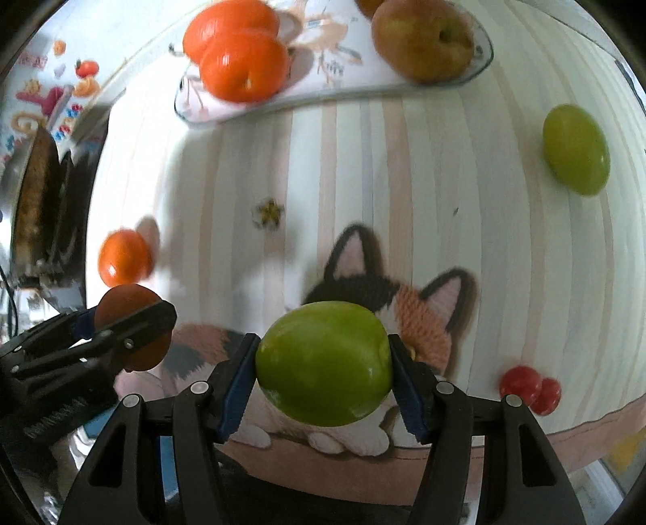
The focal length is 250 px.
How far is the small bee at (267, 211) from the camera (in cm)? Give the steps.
Physical span ≈ 2.2 cm
Opposite edges: (262, 228), (272, 198)
Span in the image = √((272 - 262)² + (228 - 198)²) = 32 px
Depth = focal length × physical span / span in the image = 250 × 2.2 / 32 = 17.2 cm
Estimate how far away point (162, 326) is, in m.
0.086
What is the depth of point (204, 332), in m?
0.185
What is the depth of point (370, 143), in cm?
14.2
